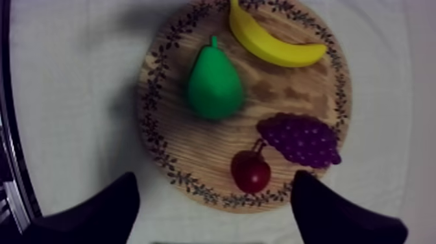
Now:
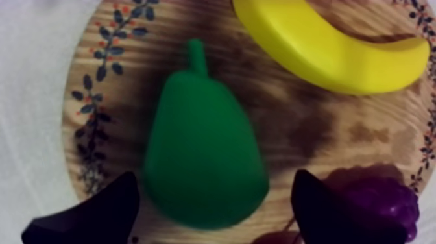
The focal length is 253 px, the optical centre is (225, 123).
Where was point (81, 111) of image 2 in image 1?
[154, 62]
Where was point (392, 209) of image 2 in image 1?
[313, 129]
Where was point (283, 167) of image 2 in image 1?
[250, 105]
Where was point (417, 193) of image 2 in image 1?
[339, 141]
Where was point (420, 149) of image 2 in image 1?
[334, 109]
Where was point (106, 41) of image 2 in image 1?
[173, 32]
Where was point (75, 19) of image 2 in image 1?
[158, 20]
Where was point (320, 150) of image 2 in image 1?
[268, 98]
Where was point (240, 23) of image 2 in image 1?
[231, 33]
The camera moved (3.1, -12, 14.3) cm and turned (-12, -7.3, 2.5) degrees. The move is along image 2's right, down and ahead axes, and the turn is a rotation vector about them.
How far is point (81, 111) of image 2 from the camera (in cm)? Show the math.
Same point in image 1: (154, 62)
Lens distortion: too large to triangulate
Estimated depth ~ 12.8 cm
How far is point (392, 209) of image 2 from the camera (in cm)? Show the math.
Same point in image 1: (313, 129)
Lens distortion: too large to triangulate
Estimated depth ~ 14.0 cm
